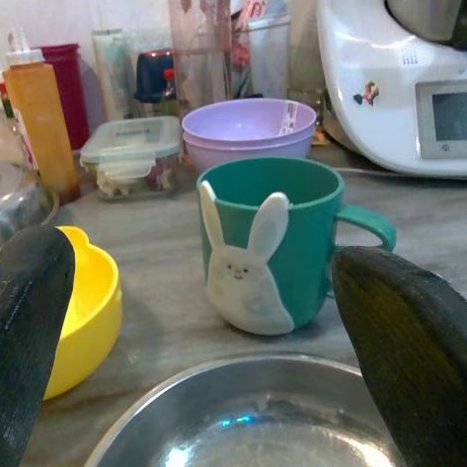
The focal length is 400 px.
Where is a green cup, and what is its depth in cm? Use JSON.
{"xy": [271, 210], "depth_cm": 19.0}
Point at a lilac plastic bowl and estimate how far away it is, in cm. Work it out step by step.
Position in the image: (247, 121)
Edges: (182, 124), (314, 120)
Span in the image = √((314 - 182)² + (124 - 120)²) = 132 px
Real span ≈ 14.2 cm
Depth = focal length · real span / span in the image = 400 · 14.2 / 132 = 43.0 cm
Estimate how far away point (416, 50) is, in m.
0.422
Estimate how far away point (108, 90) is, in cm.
63.0
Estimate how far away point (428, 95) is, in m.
0.406
